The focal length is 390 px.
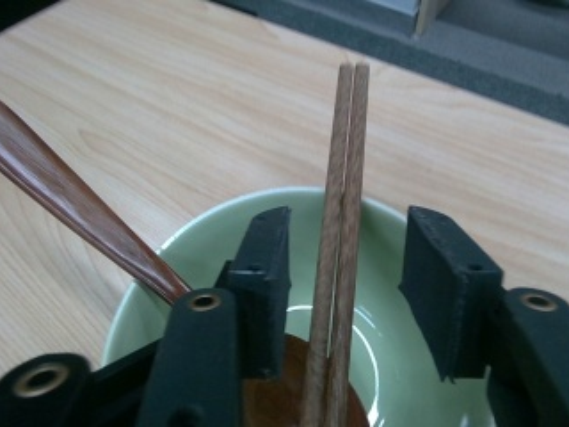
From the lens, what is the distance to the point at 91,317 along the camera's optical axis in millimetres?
204

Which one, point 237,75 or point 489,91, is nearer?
point 237,75

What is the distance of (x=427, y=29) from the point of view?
136.0 cm

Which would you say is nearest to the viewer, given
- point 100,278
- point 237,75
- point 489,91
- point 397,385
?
point 397,385

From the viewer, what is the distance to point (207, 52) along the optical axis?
1.075 ft

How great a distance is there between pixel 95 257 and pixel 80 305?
2.8cm

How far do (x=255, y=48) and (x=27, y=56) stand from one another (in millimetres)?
190

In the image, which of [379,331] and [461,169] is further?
[461,169]

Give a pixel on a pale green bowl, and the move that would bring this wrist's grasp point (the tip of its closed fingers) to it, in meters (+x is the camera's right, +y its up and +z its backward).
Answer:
[207,217], offset (-0.047, 0.007, -0.039)

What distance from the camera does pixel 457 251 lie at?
0.259ft

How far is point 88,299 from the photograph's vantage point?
20.9 centimetres

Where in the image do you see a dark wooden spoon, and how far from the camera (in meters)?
[54, 191], 0.131 meters

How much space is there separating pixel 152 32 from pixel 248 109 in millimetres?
138

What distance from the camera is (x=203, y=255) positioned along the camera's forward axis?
15.5 cm

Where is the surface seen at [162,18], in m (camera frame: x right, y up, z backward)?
(-0.111, 0.179, -0.362)

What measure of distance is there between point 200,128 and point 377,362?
0.194 m

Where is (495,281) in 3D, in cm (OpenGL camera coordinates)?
(4.0, -1.3, -7.1)

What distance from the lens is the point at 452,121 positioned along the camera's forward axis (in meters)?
0.265

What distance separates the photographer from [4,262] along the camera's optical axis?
22.6 cm
